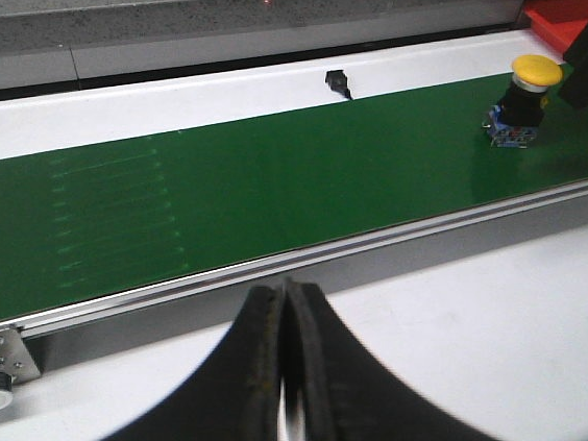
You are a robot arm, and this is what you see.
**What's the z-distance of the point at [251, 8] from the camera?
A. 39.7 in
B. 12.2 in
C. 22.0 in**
C. 22.0 in

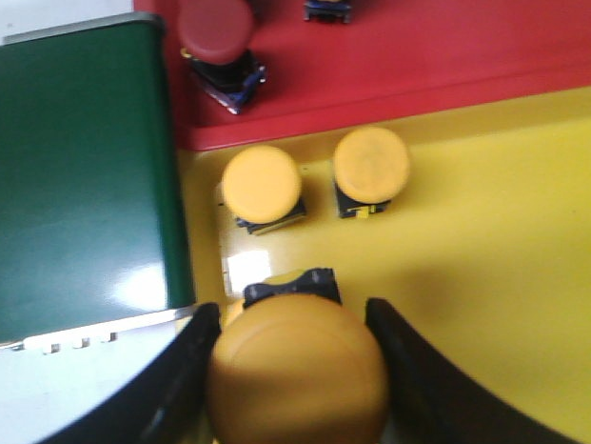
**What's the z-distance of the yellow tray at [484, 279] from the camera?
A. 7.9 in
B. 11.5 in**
B. 11.5 in

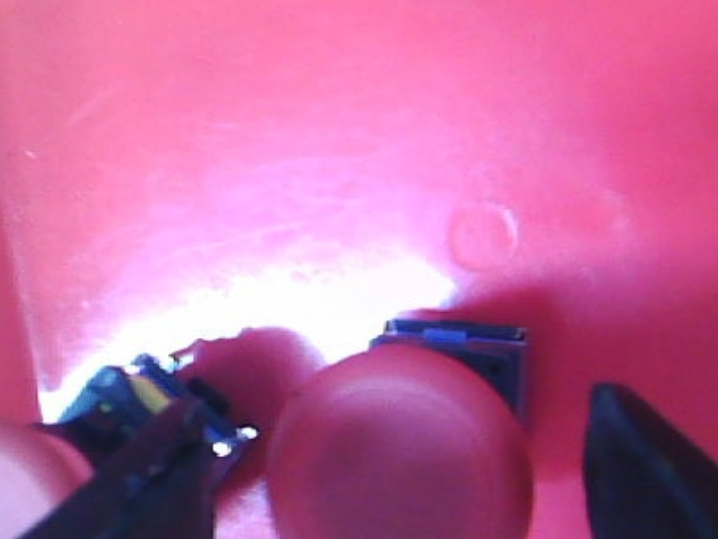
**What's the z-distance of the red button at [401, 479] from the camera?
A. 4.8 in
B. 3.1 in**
A. 4.8 in

